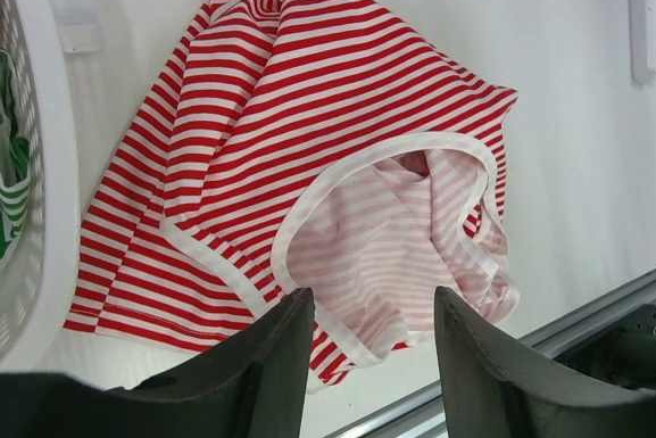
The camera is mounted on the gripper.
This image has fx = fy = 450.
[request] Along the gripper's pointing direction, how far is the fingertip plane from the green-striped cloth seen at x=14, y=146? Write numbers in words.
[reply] Eight centimetres.
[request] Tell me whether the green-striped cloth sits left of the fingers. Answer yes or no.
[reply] Yes.
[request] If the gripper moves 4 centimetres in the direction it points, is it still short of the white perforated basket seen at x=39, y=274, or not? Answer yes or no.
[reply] No.
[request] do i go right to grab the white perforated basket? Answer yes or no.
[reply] No.
